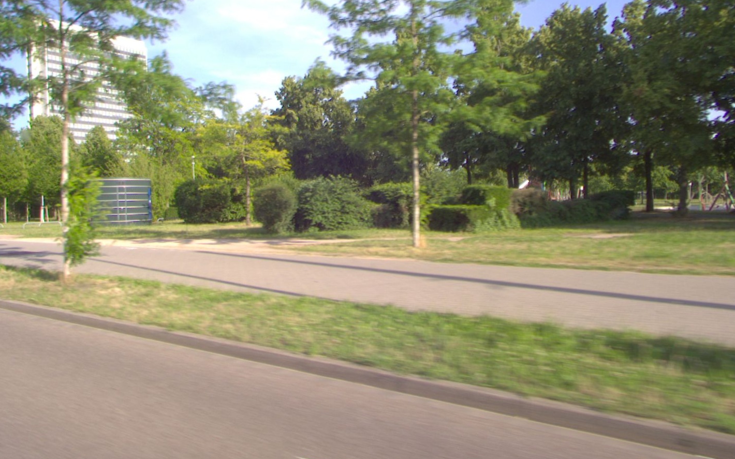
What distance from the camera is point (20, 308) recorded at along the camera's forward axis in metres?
7.48

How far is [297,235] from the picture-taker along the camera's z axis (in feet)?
62.6

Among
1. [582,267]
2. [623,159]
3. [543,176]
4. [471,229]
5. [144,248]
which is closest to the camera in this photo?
[582,267]

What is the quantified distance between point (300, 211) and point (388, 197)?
4720mm

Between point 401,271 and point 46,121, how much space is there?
79905mm

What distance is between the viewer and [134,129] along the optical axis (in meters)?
42.1

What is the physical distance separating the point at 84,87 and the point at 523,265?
29.5 feet

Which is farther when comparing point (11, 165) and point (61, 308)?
point (11, 165)

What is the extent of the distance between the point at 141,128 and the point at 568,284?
4444 cm

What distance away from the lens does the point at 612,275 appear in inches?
343

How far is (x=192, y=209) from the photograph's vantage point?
1207 inches

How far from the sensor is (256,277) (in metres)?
9.21

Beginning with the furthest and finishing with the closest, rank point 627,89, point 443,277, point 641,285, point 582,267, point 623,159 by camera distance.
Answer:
point 623,159 > point 627,89 > point 582,267 > point 443,277 > point 641,285

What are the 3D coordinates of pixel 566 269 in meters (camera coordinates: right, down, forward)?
(3.66, 0.70, 9.65)

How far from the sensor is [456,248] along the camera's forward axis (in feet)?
43.2

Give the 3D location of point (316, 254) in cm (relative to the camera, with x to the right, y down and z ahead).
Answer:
(-129, 60, 1272)

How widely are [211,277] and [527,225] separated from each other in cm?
1454

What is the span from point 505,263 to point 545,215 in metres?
11.7

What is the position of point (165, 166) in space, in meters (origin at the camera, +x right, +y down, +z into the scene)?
(-15.95, -4.76, 39.20)

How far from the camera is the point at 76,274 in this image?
8.87 m

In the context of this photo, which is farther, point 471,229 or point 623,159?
point 623,159

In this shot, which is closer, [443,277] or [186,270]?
[443,277]

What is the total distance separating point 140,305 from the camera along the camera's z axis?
7137mm
